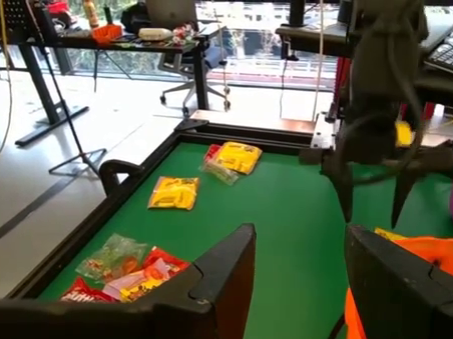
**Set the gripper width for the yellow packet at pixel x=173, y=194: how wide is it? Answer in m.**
around 0.073 meters

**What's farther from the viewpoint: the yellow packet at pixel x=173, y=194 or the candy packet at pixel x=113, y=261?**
the yellow packet

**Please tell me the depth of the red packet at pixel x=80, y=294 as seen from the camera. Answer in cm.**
around 36.8 centimeters

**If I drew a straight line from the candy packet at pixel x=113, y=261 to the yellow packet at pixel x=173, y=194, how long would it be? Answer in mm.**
around 150 millimeters

